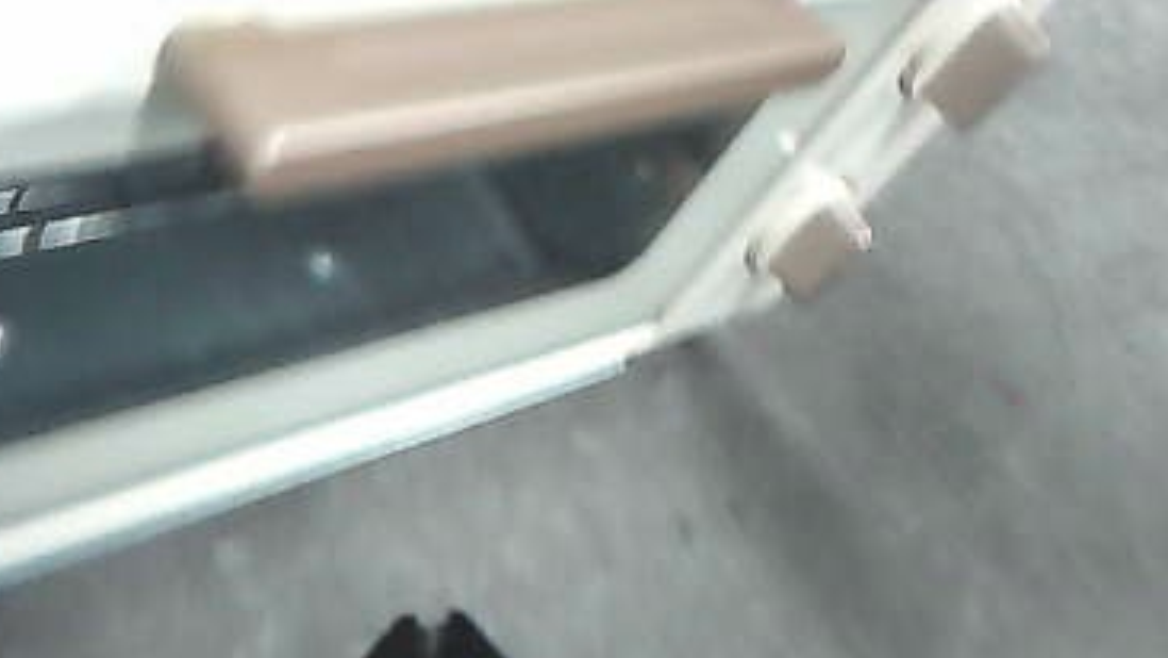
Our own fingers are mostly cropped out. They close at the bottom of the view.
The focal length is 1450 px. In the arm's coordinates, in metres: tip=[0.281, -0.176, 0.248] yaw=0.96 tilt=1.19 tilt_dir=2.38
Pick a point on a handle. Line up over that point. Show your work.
Handle: pixel (493, 81)
Spot straight below the gripper: below the picture
Offset right in the picture ≈ 0.016 m
Offset up in the picture ≈ 0.121 m
Picture right, in the arm's axes = (cos(yaw), sin(yaw)) = (cos(0.96), sin(0.96)) = (0.574, 0.819)
Picture up, in the arm's axes = (-sin(yaw), cos(yaw)) = (-0.819, 0.574)
Move = offset right · picture right + offset up · picture up = 0.016 · (0.574, 0.819) + 0.121 · (-0.819, 0.574) = (-0.090, 0.083) m
Target = tip + move = (0.281, -0.176) + (-0.090, 0.083) = (0.191, -0.093) m
Length of the move = √((-0.090)² + 0.083²) = 0.122 m
Lined up before moving (within 0.02 m)? 0.122 ≥ 0.02, so no
